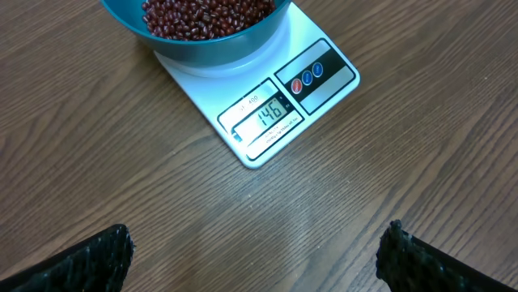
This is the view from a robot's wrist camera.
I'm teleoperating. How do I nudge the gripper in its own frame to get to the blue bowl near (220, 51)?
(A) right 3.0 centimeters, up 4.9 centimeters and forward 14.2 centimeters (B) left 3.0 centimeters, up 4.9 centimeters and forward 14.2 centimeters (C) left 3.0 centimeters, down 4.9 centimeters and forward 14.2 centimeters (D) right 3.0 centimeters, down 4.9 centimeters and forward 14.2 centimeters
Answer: (B) left 3.0 centimeters, up 4.9 centimeters and forward 14.2 centimeters
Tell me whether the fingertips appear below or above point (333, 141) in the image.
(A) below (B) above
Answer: (A) below
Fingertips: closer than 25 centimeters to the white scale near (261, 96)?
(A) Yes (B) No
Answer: (A) Yes
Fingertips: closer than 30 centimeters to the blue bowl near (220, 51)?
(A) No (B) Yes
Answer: (B) Yes
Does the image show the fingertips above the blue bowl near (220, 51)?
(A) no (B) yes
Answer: (A) no
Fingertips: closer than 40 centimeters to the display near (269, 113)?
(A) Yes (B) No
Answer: (A) Yes
